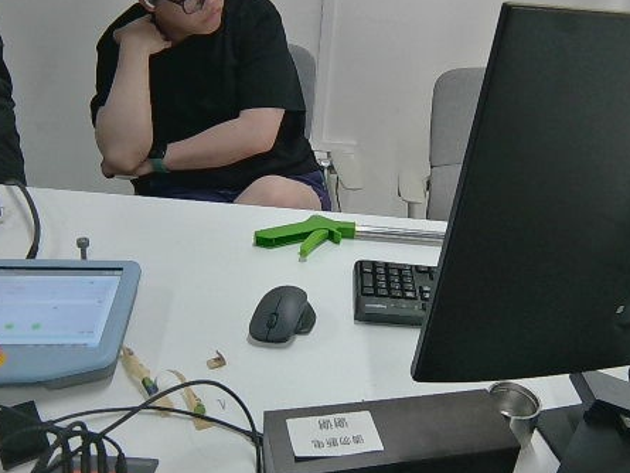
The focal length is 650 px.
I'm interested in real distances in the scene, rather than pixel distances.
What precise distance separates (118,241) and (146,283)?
0.13m

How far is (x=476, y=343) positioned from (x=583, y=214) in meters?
0.14

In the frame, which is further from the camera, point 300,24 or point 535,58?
point 300,24

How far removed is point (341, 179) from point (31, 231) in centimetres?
80.6

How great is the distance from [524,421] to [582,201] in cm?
26.2

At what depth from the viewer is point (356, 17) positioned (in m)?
2.17

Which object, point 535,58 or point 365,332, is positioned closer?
point 535,58

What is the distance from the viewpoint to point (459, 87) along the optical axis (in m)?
1.63

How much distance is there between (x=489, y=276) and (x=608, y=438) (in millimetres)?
273

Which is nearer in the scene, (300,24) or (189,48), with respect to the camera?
(189,48)

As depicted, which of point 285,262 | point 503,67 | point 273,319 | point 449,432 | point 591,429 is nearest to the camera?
point 503,67

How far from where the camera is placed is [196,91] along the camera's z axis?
1.48 metres

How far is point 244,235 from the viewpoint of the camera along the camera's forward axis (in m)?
1.03

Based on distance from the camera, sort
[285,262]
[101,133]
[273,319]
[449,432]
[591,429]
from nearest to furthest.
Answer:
[449,432], [591,429], [273,319], [285,262], [101,133]

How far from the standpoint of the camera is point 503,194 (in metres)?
0.46

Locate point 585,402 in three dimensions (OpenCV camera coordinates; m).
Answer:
(0.282, 0.174, 0.662)

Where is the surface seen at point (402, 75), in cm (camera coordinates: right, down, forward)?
(30.3, -55.4, 225.3)

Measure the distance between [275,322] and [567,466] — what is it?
0.37 meters

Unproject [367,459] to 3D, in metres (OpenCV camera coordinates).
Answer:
(0.045, 0.193, 0.562)

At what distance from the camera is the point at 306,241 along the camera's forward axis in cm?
100.3

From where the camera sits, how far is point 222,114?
1.49 m

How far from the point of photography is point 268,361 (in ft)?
2.53

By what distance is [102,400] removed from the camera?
0.70 metres
